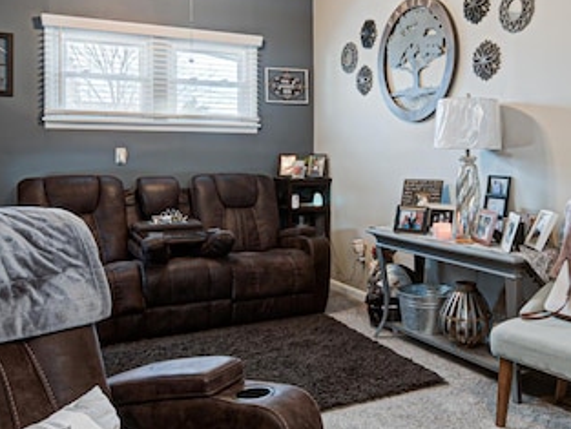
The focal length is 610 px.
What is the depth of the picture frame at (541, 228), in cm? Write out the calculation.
Edges: (550, 210), (532, 249)
True size ~ 22.1 cm
Size in the image = sqrt((550 - 532)**2 + (249 - 210)**2) = 43 px
Depth = focal length * true size / size in the image = 610 * 22.1 / 43 = 313.5 cm
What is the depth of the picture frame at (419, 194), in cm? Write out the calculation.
Edges: (401, 192), (443, 193)
True size ~ 28.7 cm
Size in the image = sqrt((443 - 401)**2 + (193 - 192)**2) = 42 px
Depth = focal length * true size / size in the image = 610 * 28.7 / 42 = 416.8 cm
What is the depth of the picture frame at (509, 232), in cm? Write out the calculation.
Edges: (516, 212), (505, 252)
True size ~ 21.6 cm
Size in the image = sqrt((516 - 505)**2 + (252 - 212)**2) = 41 px
Depth = focal length * true size / size in the image = 610 * 21.6 / 41 = 321.4 cm
